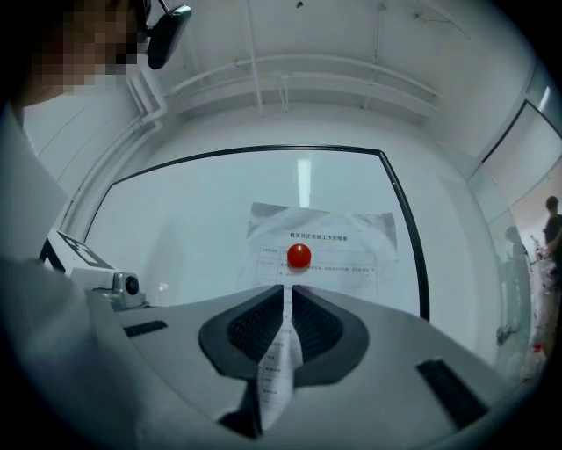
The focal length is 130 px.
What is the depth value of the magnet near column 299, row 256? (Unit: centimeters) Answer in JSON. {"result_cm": 15.1}
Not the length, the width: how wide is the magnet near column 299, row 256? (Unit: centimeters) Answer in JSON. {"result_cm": 2.9}
